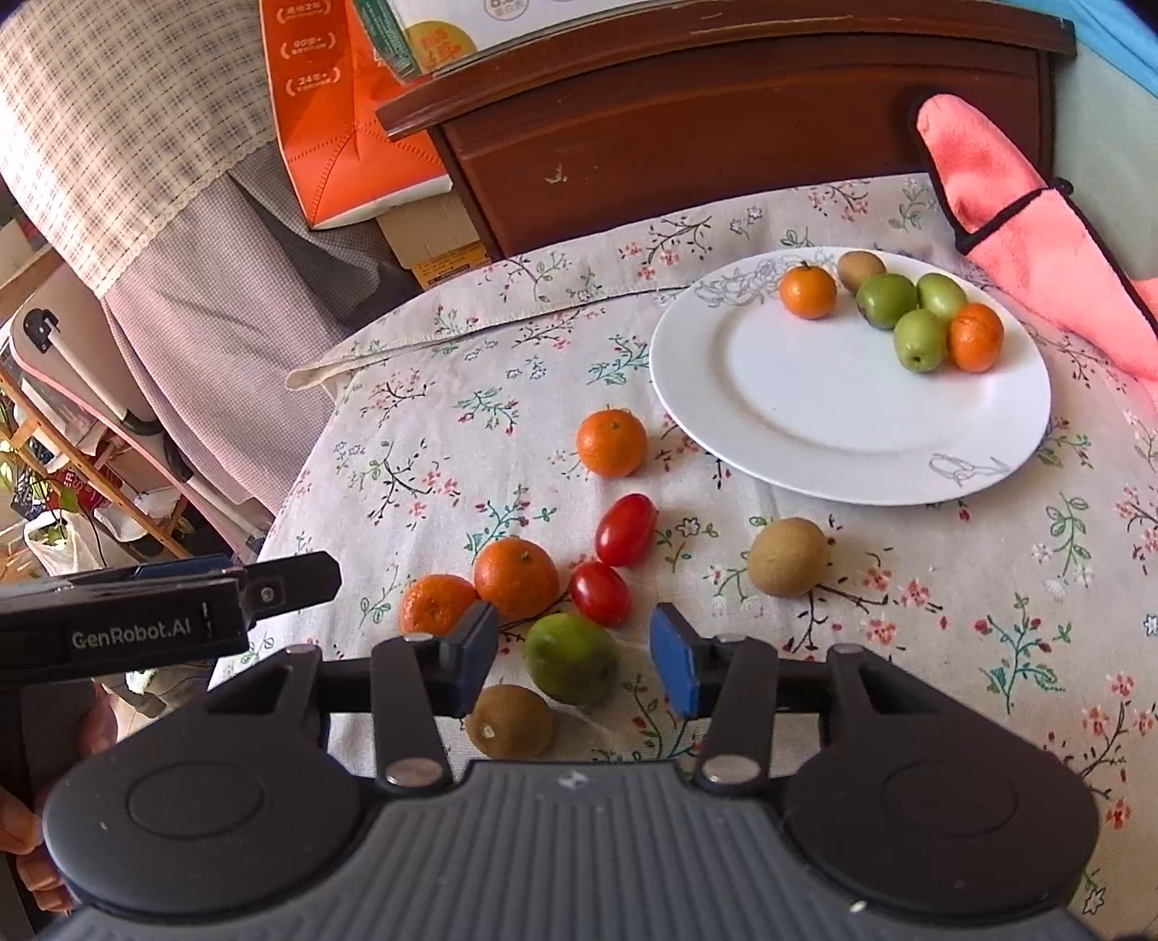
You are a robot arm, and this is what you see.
width of the green fruit at <569, 655> in scene	1.2 in
the orange at <613, 439> grasp width	1.2 in
the brown round fruit at <508, 727> z distance from camera	6.1 in
the green fruit at <569, 655> range from camera	6.4 in
